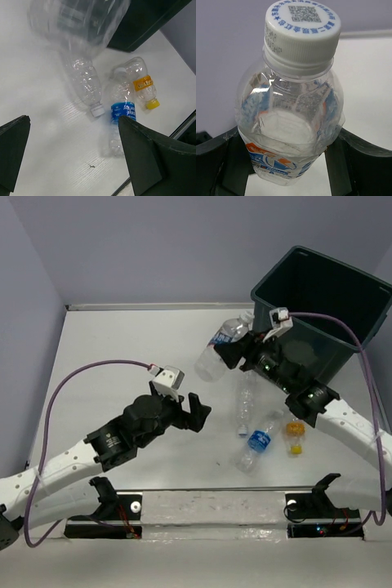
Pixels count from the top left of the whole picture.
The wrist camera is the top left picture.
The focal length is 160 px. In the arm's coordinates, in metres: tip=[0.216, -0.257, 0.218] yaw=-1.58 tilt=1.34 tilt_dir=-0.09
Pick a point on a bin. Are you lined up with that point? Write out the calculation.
Bin: pixel (144, 20)
Going straight down, the gripper lands at: (46, 148)
Gap right in the picture ≈ 0.197 m
Gap up in the picture ≈ 0.289 m
Picture right, in the arm's axes = (cos(yaw), sin(yaw)) = (cos(-1.58), sin(-1.58)) = (-0.009, -1.000)
Picture up, in the arm's axes = (-sin(yaw), cos(yaw)) = (1.000, -0.009)
Move = gap right * picture right + gap up * picture up = 0.197 * (-0.009, -1.000) + 0.289 * (1.000, -0.009) = (0.287, -0.200) m
Target = tip + move = (0.216, -0.257) + (0.287, -0.200) = (0.503, -0.457) m
Distance to move = sqrt(0.287^2 + (-0.200)^2) = 0.350 m
Lined up (within 0.02 m)? 0.350 >= 0.02, so no
